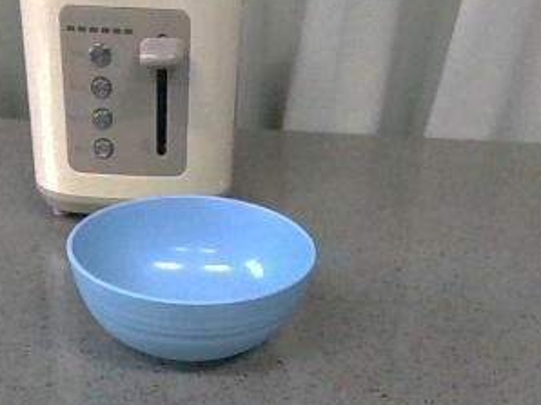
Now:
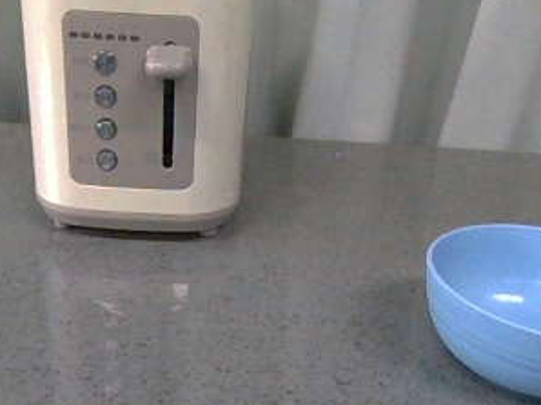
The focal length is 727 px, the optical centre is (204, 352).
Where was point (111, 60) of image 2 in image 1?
[106, 53]
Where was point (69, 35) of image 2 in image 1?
[66, 29]
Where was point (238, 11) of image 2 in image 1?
[227, 4]
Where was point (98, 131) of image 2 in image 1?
[95, 121]
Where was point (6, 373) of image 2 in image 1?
[10, 347]
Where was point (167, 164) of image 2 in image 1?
[161, 151]
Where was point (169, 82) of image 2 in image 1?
[162, 73]
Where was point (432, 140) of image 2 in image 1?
[419, 131]
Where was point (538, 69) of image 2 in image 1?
[520, 61]
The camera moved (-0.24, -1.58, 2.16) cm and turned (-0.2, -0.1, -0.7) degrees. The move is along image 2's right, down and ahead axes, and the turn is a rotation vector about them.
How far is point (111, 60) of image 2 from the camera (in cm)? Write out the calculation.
In image 1: (106, 53)
Lens distortion: small
Corrected for the turn = (106, 53) rotated by (0.2, 0.1, 0.7) degrees = (111, 49)
Shift in y = 49 − 60 = -11 px
Pixels from centre = 49 − 352 = -303 px
Depth = (focal length × move down − pixels from centre × move ahead) ÷ shift = (727 × (-1.58) − (-303) × 2.16) ÷ (-11) = (-1148.66 − (-654.48)) ÷ (-11) = -494.18 ÷ (-11) = 44.9 cm
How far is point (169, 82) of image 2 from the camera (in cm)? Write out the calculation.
In image 1: (162, 73)
Lens distortion: small
Corrected for the turn = (162, 73) rotated by (0.2, 0.1, 0.7) degrees = (167, 70)
Shift in y = 70 − 82 = -12 px
Pixels from centre = 70 − 352 = -282 px
Depth = (focal length × move down − pixels from centre × move ahead) ÷ shift = (727 × (-1.58) − (-282) × 2.16) ÷ (-12) = (-1148.66 − (-609.12)) ÷ (-12) = -539.54 ÷ (-12) = 45.0 cm
